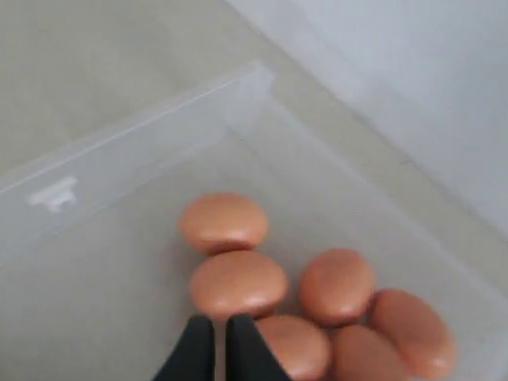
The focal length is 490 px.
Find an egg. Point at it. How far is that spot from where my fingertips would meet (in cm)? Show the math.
Where the fingertips would meet: pixel (224, 347), depth ≈ 12.0 cm
Egg: pixel (238, 282), depth ≈ 26.3 cm
Forward = object depth - fingertip depth = 26.3 - 12.0 = 14.3 cm
Right of the fingertips ≈ 0.6 cm
Down from the fingertips ≈ 0.3 cm
Straight-line distance = √(forward² + right² + down²) = √(14.3² + 0.6² + 0.3²) = 14.3 cm
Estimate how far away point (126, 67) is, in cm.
41.4
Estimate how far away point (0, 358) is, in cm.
25.8
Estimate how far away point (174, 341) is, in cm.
28.7
